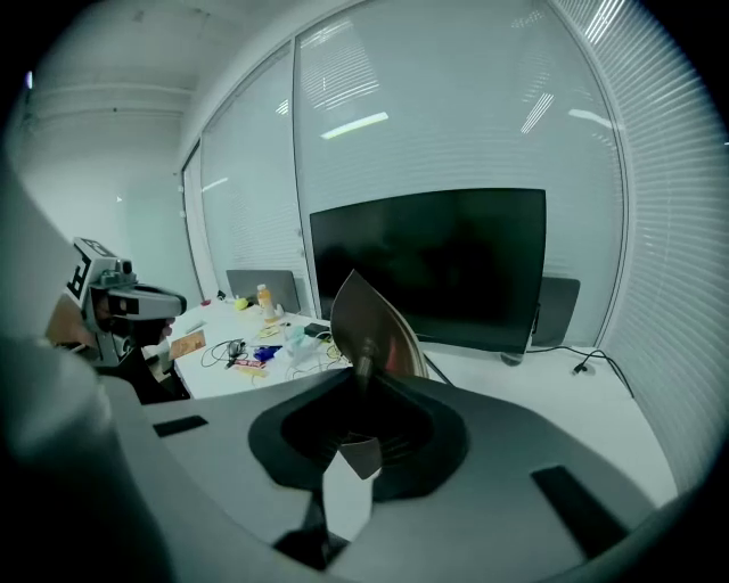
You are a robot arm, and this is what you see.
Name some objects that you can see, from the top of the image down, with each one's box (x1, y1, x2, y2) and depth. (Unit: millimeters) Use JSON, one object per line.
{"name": "black monitor", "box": [311, 189, 546, 352], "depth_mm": 346}
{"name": "gray office chair", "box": [227, 270, 301, 313], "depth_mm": 842}
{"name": "orange bottle", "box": [257, 284, 279, 323], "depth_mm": 789}
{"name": "blue plastic object", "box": [254, 345, 282, 362], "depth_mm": 533}

